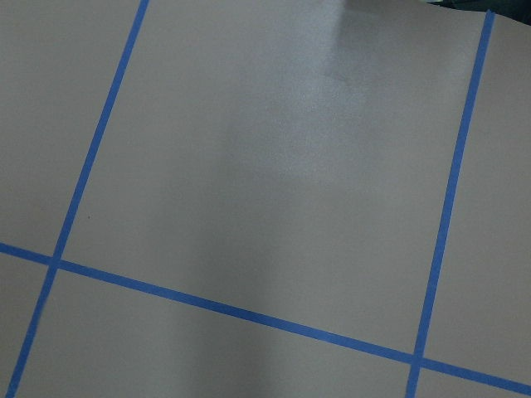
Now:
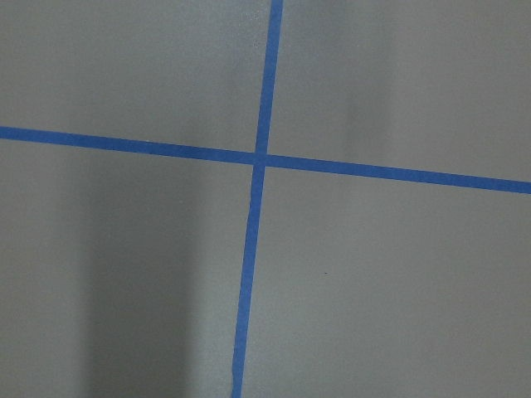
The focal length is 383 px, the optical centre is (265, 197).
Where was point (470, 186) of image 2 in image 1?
out of view
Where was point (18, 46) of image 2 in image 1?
[243, 243]
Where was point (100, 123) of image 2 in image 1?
[294, 311]
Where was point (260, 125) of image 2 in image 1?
[418, 332]
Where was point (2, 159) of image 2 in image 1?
[216, 328]
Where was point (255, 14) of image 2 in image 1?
[423, 244]
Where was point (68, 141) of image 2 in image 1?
[268, 321]
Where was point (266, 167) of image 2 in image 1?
[420, 367]
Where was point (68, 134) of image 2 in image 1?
[269, 316]
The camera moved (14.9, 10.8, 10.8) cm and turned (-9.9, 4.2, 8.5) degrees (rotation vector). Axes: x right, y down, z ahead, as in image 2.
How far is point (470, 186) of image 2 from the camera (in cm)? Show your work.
Match in image 1: out of view, so can't triangulate
Estimated depth ≈ 33.1 cm
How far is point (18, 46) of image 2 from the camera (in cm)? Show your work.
Match in image 1: (243, 243)
Lens distortion: small
Corrected for the turn = (243, 243) rotated by (9.9, -4.2, -8.5) degrees = (217, 182)
Shift in x = 217 - 18 = 199 px
Pixels from centre = 217 - 265 = -48 px
Depth = (focal length × move right - pixels from centre × move ahead) / shift = (383 × 14.9 - (-48) × 10.8) / 199 = (5706.7 - (-518.4)) / 199 = 6225.1 / 199 = 31.3 cm
